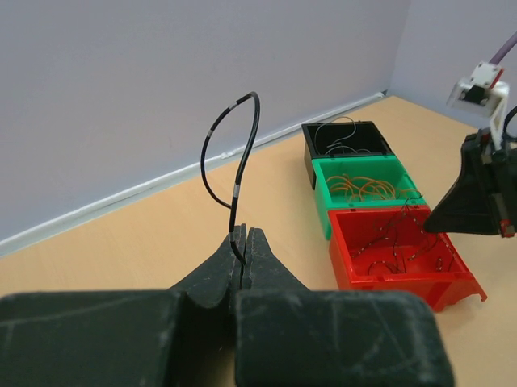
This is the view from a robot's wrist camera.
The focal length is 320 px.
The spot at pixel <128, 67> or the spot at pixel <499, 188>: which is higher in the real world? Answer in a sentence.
The spot at pixel <128, 67> is higher.
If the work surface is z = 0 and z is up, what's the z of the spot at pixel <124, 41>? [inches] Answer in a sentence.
It's 10.1 inches up.
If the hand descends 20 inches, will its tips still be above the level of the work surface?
No.
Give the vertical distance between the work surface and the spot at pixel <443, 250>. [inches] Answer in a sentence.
Its height is 1.4 inches.
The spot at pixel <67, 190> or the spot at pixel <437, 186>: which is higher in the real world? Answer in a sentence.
It's the spot at pixel <67, 190>.
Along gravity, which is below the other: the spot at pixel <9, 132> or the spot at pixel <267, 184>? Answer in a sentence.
It's the spot at pixel <267, 184>.
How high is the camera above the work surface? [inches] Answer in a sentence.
It's 15.1 inches up.
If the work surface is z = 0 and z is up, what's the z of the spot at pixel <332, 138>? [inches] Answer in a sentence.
It's 2.2 inches up.
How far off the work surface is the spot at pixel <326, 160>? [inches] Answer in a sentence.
It's 3.1 inches up.
